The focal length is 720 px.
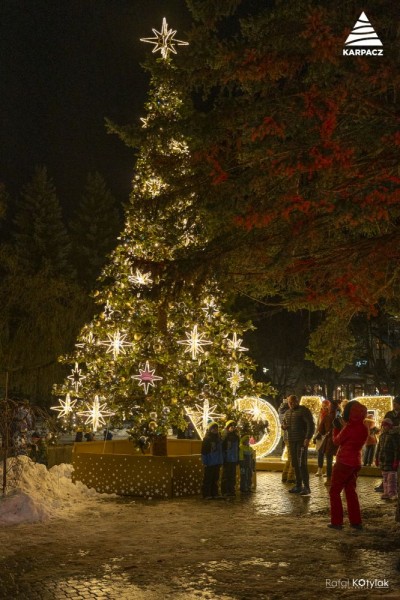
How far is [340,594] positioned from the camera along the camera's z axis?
7.30 meters

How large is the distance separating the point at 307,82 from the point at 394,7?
64.4 inches

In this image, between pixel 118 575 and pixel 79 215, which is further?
pixel 79 215

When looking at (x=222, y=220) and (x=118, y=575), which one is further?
(x=222, y=220)

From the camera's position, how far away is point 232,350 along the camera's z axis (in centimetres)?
1553

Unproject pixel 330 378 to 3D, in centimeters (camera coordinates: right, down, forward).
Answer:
(938, 564, 5200)

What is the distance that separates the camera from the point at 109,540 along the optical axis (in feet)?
32.7

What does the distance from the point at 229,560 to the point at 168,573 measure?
3.14 ft

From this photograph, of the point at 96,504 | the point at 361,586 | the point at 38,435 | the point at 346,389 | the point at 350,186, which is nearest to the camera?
the point at 361,586

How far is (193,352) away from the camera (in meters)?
15.2

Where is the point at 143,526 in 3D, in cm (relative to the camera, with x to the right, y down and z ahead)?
(-86, 346, 1104)

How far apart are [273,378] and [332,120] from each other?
5029 centimetres

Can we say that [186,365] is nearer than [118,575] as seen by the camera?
No

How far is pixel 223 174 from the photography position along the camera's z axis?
37.8 ft

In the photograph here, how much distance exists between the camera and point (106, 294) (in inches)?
612

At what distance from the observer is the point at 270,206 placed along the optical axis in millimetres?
10969

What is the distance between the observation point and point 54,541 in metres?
9.91

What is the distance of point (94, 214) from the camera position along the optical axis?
58.5 metres

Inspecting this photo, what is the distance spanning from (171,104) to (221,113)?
422 cm

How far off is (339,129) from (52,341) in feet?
56.5

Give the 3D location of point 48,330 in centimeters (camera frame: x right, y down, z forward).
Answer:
(-542, 109, 2591)

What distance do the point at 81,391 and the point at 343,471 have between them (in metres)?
6.49

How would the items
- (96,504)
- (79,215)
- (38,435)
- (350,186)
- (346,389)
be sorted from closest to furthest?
1. (350,186)
2. (96,504)
3. (38,435)
4. (79,215)
5. (346,389)
